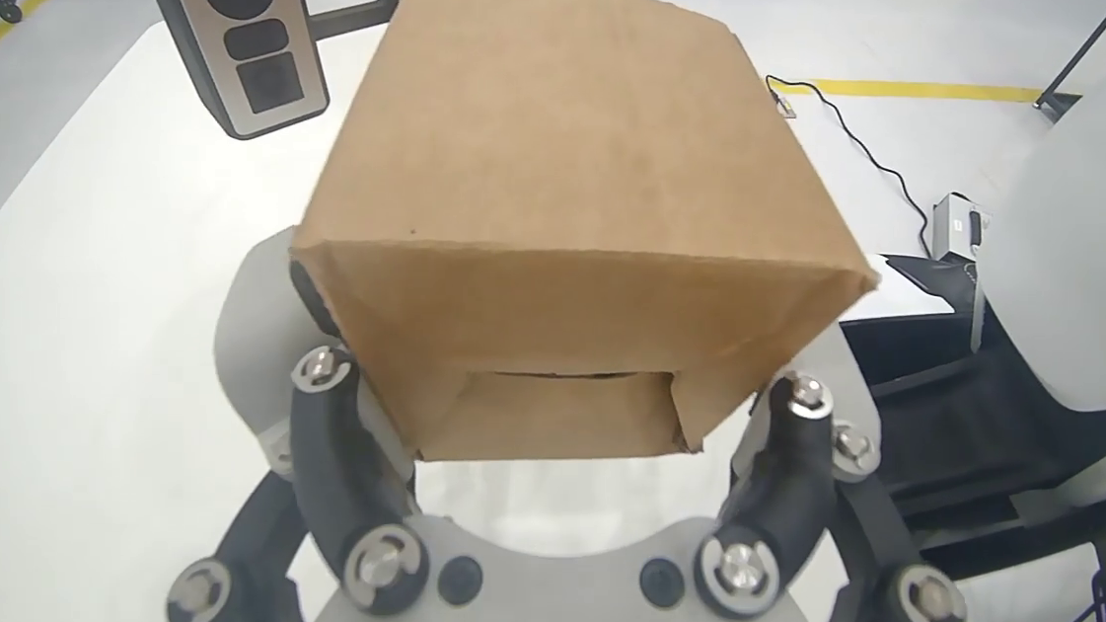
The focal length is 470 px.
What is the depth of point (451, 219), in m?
0.06
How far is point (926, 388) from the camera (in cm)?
61.3
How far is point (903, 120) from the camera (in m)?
1.65
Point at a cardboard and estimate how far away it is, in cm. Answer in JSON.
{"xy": [565, 234], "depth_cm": 6.5}
